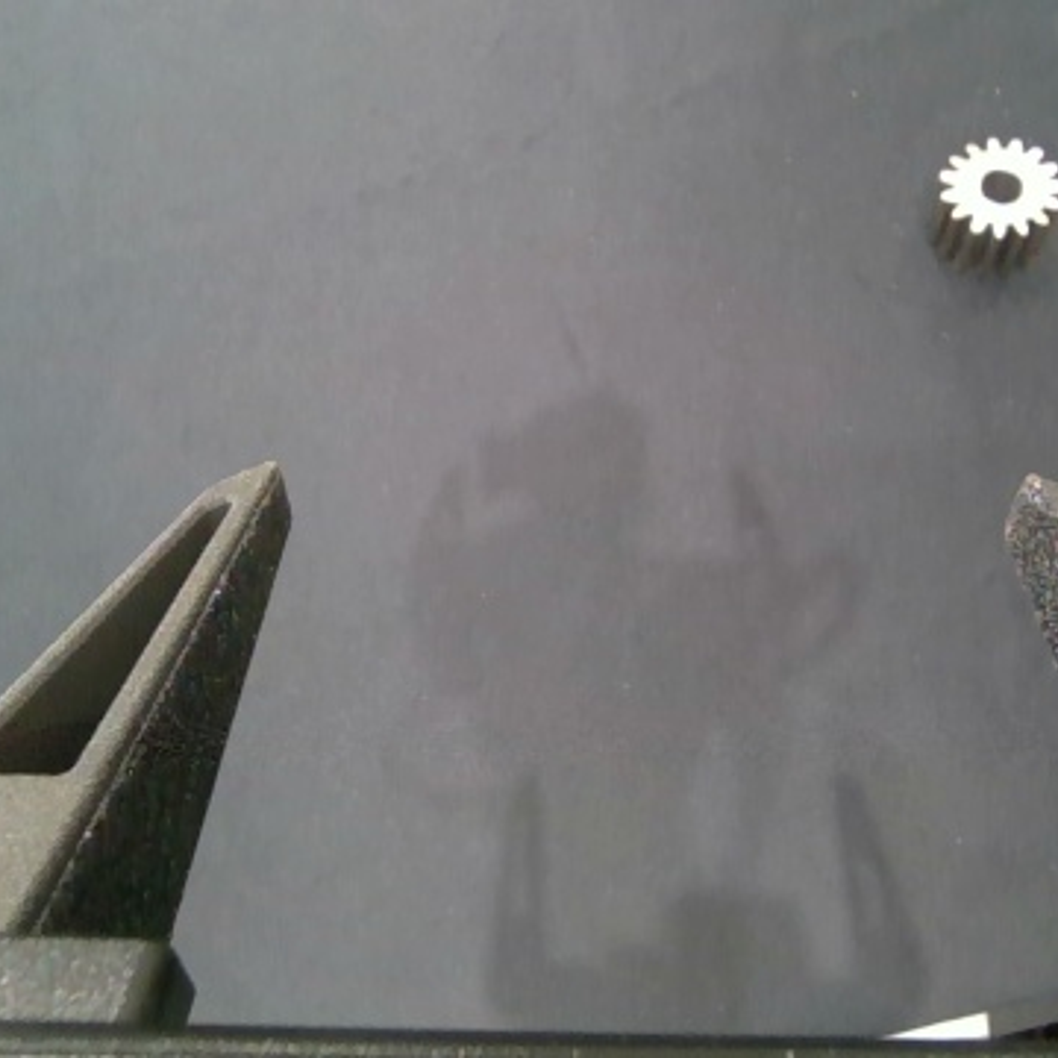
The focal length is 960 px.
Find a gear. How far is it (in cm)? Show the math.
Location: (1003, 186)
Edge pixels: (995, 265), (1005, 145)
Span in the image = √((1005 − 995)² + (265 − 145)²) = 120 px
Actual span ≈ 4.3 cm
Distance = focal length × actual span / span in the image = 960 × 4.3 / 120 = 34.4 cm
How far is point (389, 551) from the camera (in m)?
0.351
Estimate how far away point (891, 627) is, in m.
0.321
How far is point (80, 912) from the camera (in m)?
0.071
